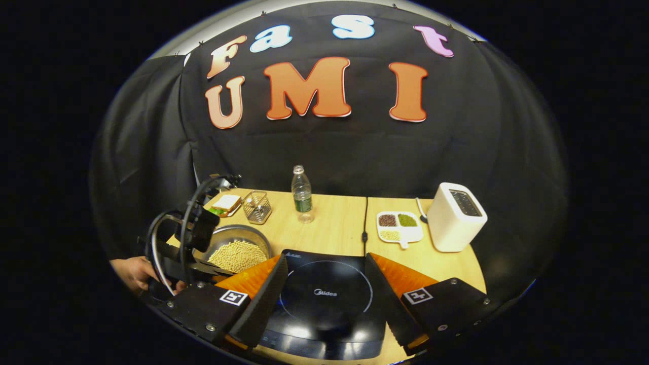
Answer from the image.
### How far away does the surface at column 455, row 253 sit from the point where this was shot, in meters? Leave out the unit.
0.335

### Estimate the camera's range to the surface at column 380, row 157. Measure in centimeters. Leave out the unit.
62.3

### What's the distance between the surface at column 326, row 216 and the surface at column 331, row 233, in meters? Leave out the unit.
0.098

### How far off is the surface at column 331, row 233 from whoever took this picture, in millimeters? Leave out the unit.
492

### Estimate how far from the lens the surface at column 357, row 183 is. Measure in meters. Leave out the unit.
0.709

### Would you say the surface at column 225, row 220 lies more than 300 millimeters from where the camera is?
yes

